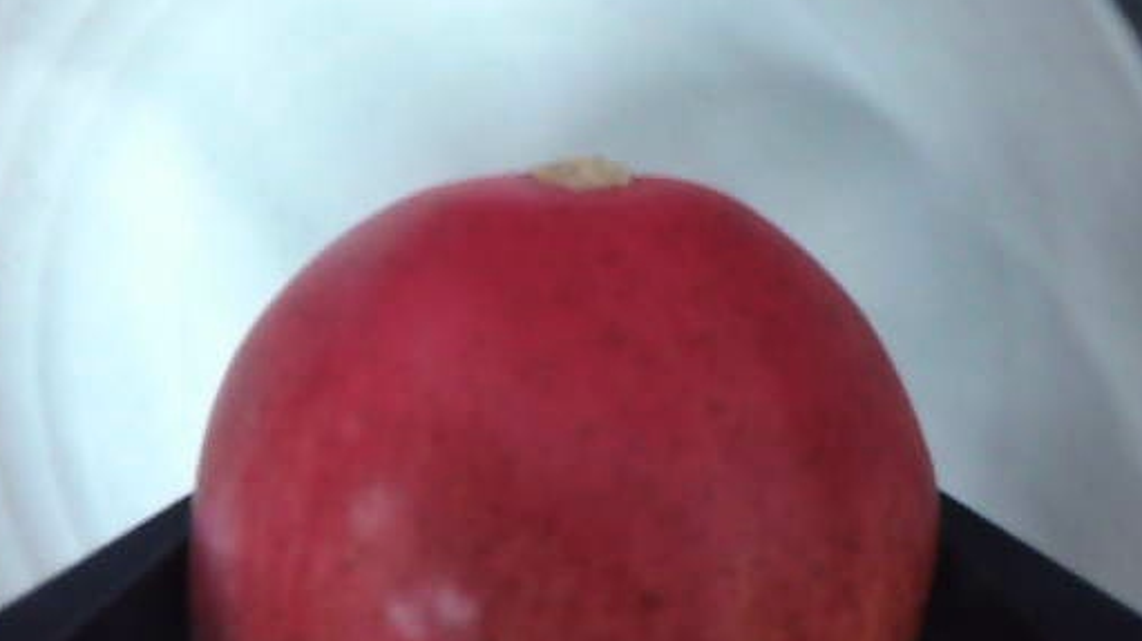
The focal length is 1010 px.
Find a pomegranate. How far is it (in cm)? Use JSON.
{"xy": [562, 494], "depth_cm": 8.1}
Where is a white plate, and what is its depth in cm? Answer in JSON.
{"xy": [273, 25], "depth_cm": 16.9}
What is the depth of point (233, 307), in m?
0.171
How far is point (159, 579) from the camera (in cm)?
9.5
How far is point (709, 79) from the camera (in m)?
0.158
